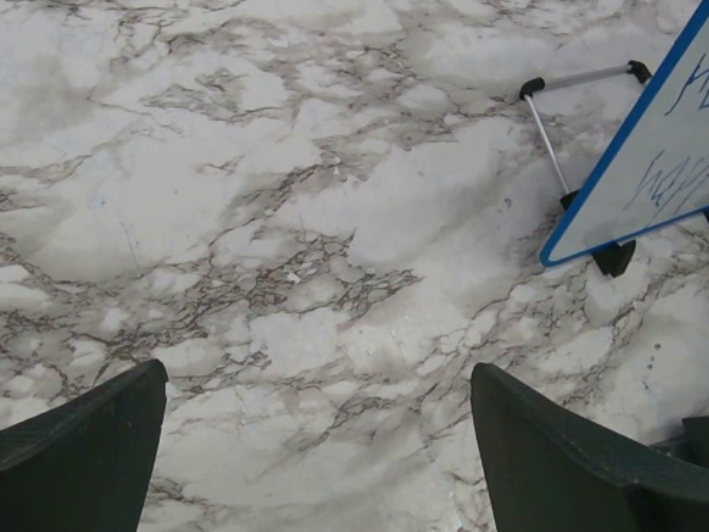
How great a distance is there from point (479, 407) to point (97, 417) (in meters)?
0.09

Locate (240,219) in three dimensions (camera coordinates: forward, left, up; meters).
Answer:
(0.369, 0.074, 0.030)

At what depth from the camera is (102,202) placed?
1.128ft

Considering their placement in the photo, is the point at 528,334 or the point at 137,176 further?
the point at 528,334

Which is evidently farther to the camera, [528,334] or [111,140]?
[528,334]

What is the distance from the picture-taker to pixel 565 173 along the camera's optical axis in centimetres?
47.3

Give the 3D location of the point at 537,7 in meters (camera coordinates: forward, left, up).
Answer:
(0.525, -0.164, 0.232)

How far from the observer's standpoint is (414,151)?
1.413 ft

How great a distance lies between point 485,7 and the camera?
0.50 m

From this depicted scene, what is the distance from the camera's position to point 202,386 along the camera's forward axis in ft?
1.08

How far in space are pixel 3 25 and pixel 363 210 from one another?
0.26 metres

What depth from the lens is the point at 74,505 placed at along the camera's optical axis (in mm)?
95

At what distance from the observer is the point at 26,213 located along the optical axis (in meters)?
0.33

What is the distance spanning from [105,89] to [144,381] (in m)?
0.30

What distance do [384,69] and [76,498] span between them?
15.98 inches

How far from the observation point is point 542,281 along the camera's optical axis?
43.2cm

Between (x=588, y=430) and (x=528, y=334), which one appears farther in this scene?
(x=528, y=334)

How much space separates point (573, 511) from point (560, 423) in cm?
1.8

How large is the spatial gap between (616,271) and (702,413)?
135mm

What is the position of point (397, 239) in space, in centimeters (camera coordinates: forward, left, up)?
(40.2, -3.0, 1.8)

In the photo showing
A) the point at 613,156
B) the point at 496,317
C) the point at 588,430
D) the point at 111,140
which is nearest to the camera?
the point at 588,430

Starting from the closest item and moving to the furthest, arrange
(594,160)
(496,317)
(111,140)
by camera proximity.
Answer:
1. (111,140)
2. (496,317)
3. (594,160)

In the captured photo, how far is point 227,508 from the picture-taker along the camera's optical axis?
0.31 meters
